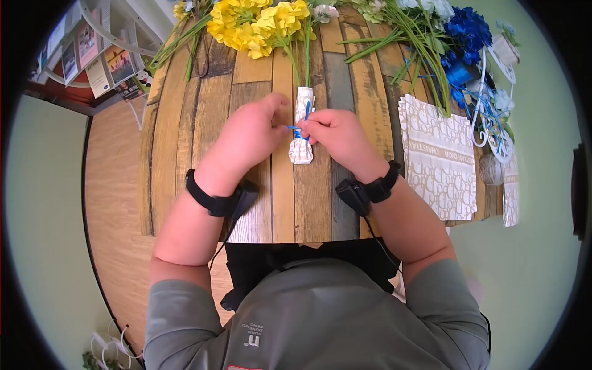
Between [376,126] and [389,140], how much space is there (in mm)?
40

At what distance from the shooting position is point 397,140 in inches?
13.89

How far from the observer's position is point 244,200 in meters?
0.291

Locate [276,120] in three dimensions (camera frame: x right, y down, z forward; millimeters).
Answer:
(-35, -127, 320)

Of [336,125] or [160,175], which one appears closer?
[336,125]

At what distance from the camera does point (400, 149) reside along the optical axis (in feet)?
1.160

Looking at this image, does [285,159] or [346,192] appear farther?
[285,159]

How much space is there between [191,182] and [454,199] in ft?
1.817

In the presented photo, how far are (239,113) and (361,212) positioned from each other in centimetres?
25.9

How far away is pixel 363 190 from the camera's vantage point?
29.9 cm

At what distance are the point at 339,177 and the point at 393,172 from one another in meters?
0.106

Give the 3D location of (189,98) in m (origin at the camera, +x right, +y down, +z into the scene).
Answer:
(-0.240, -0.207, 0.338)

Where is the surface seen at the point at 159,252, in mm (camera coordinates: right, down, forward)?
(-237, 105, 252)

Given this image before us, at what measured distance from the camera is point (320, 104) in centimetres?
34.7

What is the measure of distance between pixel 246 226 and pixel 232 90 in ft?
0.928

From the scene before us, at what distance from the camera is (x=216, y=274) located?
1086 mm

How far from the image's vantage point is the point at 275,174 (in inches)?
13.68

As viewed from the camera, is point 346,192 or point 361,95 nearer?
point 346,192

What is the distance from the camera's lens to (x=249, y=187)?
0.299m

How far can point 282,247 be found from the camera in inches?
19.02

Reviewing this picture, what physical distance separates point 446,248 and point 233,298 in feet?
1.813
